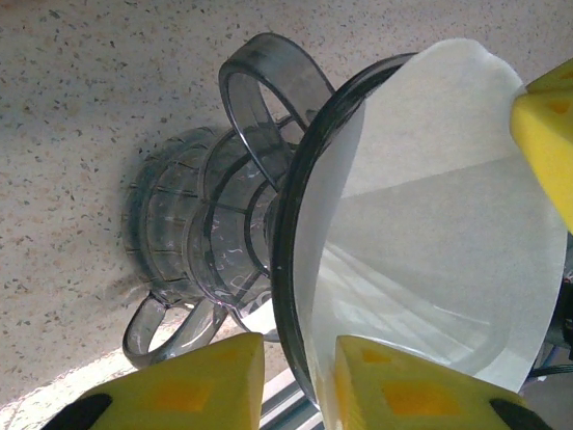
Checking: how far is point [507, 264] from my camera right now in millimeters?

127 millimeters

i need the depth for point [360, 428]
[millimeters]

61 millimeters

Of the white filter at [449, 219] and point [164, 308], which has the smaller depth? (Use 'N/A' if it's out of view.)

the white filter at [449, 219]

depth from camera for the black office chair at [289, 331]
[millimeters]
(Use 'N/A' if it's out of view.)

N/A

